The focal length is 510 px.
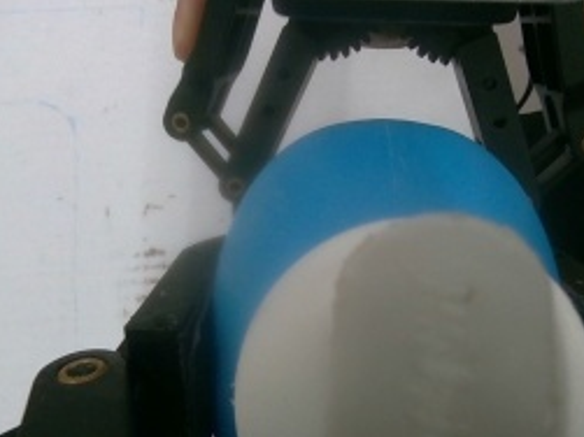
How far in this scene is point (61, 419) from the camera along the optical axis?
0.061 metres

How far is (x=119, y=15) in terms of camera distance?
1.331 ft

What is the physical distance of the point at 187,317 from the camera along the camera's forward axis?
0.076m

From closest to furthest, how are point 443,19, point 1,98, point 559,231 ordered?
point 443,19
point 1,98
point 559,231

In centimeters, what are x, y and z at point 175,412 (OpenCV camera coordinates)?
(-1.7, 2.8, 7.4)

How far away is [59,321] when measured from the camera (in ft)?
1.280

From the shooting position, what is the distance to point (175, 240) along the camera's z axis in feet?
1.267

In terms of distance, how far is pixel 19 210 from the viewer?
40.1 centimetres

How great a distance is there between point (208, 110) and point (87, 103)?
295 mm

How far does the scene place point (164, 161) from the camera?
1.288 feet

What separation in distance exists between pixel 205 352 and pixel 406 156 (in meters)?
0.044

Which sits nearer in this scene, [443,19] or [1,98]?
[443,19]

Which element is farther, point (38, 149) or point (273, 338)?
point (38, 149)

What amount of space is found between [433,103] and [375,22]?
0.880 ft

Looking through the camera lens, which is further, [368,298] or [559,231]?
[559,231]

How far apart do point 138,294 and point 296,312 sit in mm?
347

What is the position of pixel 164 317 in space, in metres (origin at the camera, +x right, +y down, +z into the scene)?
(-0.019, 0.015, 0.075)

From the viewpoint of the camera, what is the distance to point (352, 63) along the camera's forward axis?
38.5 centimetres

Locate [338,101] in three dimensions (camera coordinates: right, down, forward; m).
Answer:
(0.036, -0.088, 0.384)

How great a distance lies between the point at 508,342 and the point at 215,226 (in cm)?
33.8

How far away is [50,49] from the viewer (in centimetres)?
40.9

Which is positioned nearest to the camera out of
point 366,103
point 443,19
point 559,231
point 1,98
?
point 443,19

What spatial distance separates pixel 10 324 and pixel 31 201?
3.77 inches
